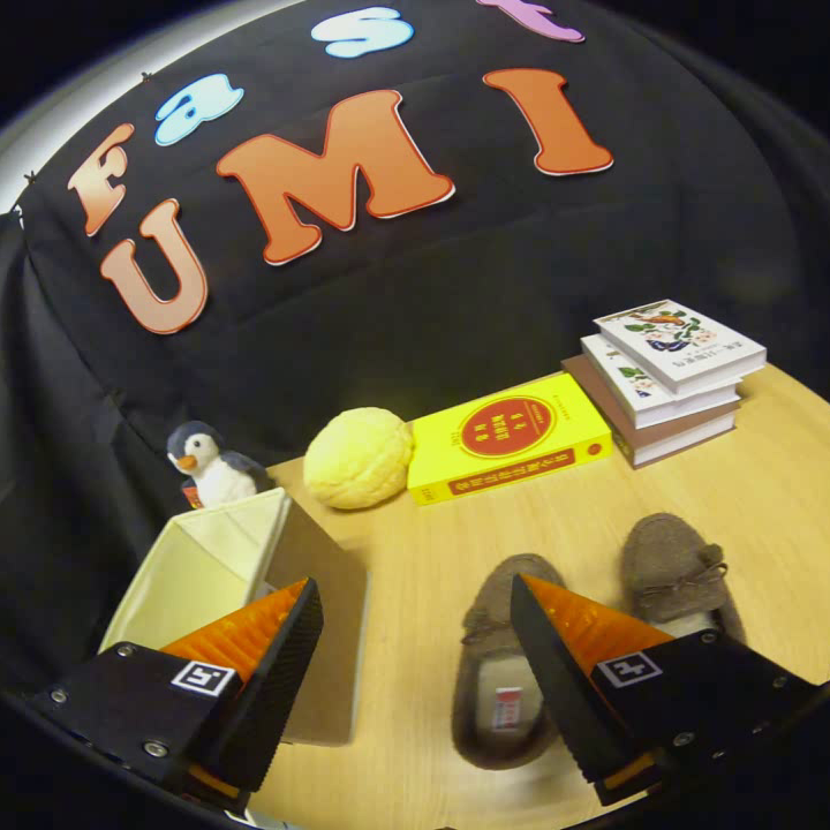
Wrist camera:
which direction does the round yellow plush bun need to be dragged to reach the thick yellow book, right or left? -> right
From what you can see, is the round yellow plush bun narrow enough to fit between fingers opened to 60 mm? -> nope
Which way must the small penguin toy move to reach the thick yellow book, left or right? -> right
